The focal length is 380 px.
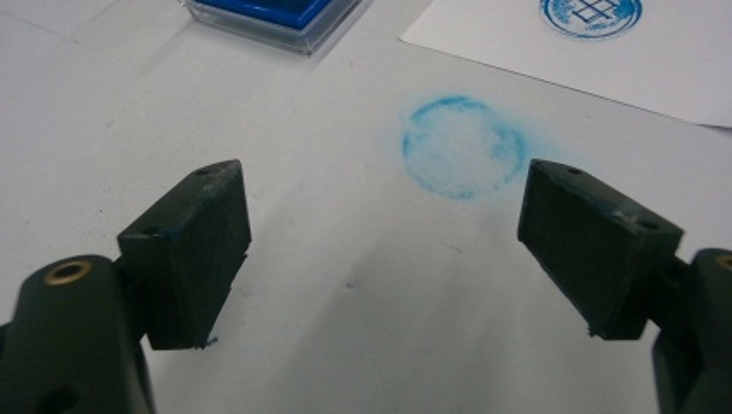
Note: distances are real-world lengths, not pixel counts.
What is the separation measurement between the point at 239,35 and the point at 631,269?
208 millimetres

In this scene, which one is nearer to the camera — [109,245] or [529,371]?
[529,371]

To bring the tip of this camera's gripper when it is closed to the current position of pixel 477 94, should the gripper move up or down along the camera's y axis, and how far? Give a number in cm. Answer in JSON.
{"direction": "up", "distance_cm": 4.3}

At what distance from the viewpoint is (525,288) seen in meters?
0.115

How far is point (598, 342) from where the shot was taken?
105mm

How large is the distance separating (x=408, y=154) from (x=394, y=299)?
0.058 m

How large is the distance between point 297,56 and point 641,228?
0.548ft

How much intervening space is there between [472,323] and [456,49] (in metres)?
0.124

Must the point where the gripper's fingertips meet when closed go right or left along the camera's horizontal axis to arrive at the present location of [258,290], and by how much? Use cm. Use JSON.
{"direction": "left", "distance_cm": 4.2}

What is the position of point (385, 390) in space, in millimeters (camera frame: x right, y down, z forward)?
(6, 53, 107)

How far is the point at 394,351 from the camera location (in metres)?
0.112

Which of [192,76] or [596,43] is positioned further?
[192,76]

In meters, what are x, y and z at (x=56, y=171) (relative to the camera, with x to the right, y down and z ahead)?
(-0.145, -0.017, 0.173)

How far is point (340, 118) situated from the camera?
16.2 cm

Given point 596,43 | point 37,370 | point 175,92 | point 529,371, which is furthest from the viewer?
point 175,92

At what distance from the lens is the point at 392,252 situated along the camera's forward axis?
12.8 cm

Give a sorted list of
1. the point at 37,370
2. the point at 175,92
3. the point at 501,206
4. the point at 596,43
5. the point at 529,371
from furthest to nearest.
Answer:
the point at 175,92
the point at 596,43
the point at 501,206
the point at 529,371
the point at 37,370

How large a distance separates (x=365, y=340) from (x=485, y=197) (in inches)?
2.52

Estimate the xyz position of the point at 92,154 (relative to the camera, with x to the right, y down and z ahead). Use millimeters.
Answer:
(-129, -25, 175)

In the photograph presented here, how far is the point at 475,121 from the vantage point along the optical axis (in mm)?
150

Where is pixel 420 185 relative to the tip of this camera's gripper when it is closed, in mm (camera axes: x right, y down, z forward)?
(15, -3, 32)

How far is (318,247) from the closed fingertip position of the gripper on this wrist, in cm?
3.8

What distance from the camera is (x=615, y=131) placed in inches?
5.41

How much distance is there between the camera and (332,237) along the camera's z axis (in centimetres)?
13.4

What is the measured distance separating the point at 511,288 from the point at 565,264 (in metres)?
0.035

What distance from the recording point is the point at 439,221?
0.430ft

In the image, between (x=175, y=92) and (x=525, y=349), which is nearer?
(x=525, y=349)
